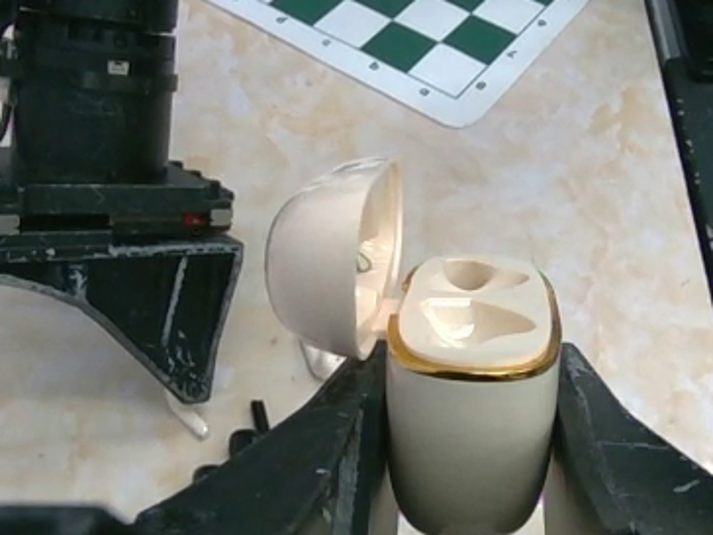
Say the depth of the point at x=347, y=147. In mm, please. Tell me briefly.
Roughly 490 mm.

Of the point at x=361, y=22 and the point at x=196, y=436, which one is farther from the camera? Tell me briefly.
The point at x=361, y=22 is further.

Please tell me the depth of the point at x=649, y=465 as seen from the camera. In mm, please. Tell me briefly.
Depth: 86 mm.

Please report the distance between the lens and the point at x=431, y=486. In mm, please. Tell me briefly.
Its depth is about 104 mm.

